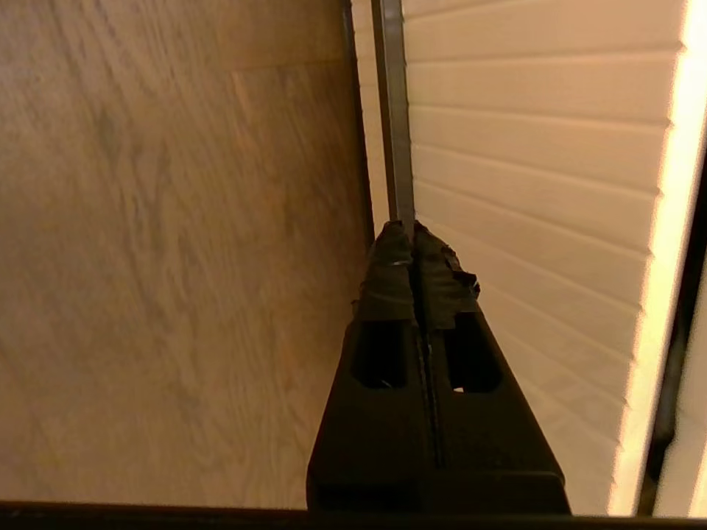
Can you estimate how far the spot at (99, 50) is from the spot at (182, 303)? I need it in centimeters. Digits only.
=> 25.2
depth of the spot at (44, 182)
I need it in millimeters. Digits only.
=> 427
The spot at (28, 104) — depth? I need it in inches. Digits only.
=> 16.0
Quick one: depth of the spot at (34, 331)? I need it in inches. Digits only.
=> 18.1
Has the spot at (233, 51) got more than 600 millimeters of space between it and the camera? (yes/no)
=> No.
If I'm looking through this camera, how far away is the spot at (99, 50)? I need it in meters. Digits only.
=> 0.416
